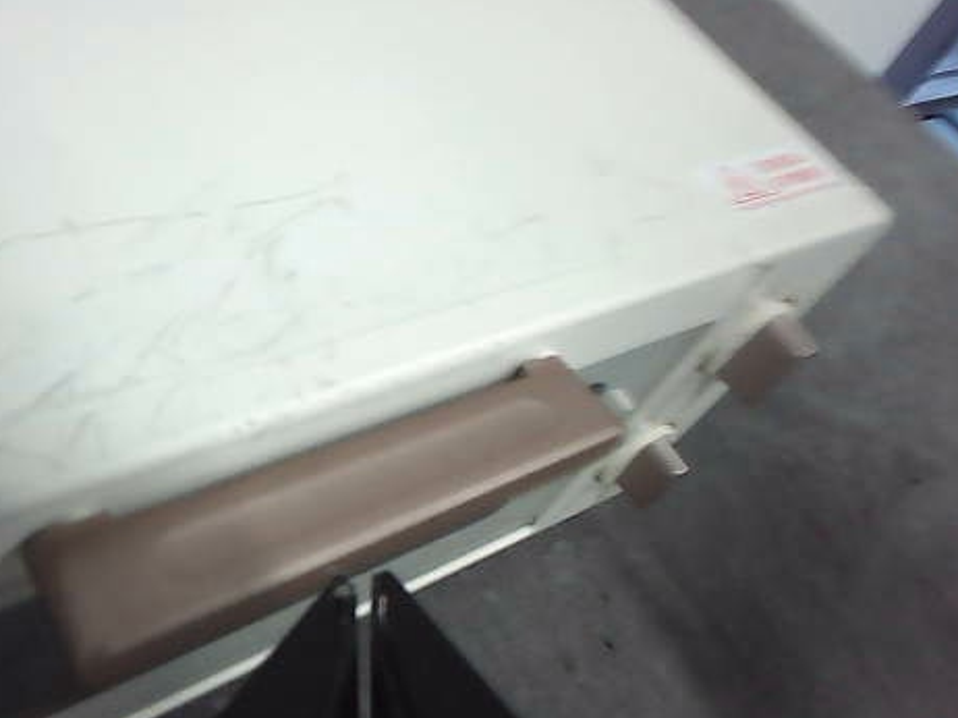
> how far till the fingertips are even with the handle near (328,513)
That'd be 5.5 cm.
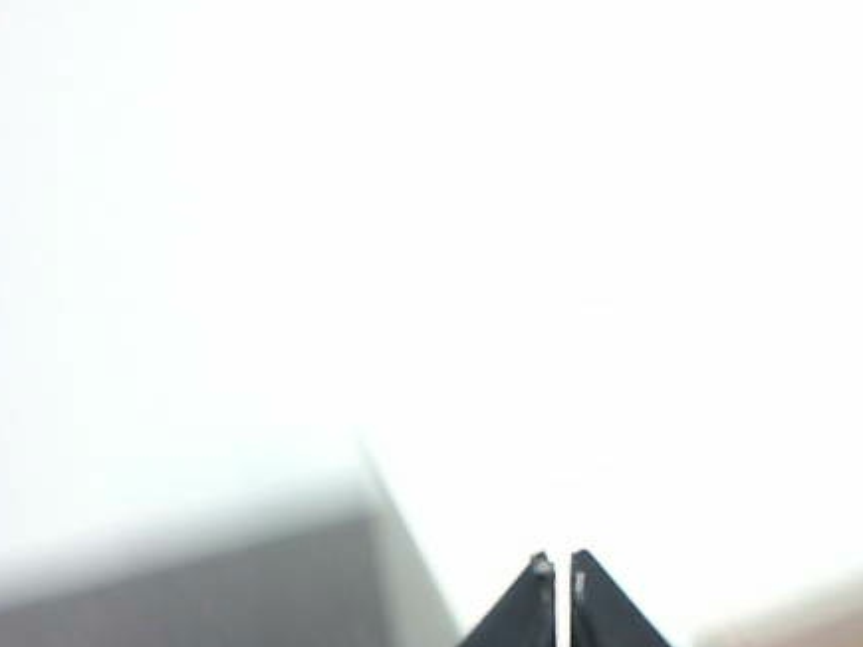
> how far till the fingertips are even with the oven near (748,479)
That'd be 24.7 cm.
